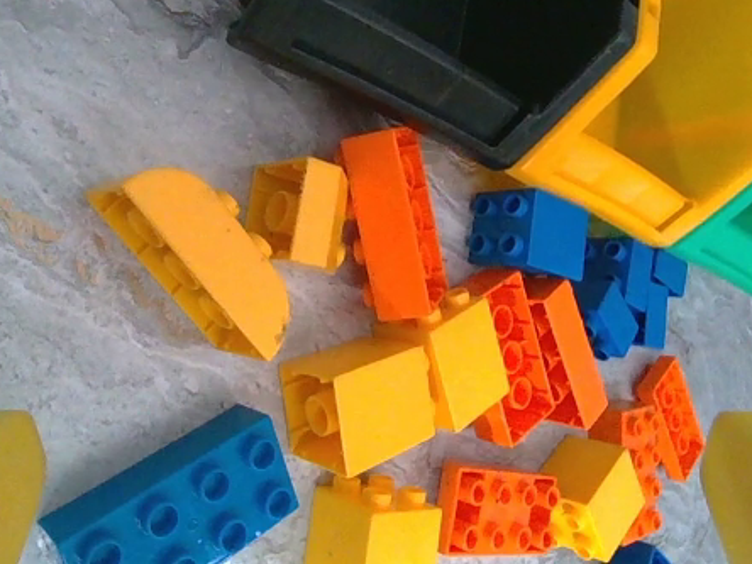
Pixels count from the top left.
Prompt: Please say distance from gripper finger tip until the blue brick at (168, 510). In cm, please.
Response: That's about 10.9 cm.

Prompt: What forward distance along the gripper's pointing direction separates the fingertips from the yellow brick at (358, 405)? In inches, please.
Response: 3.5 in along the approach axis.

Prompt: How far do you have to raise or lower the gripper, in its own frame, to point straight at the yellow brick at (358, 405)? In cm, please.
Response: Go 7.4 cm down.

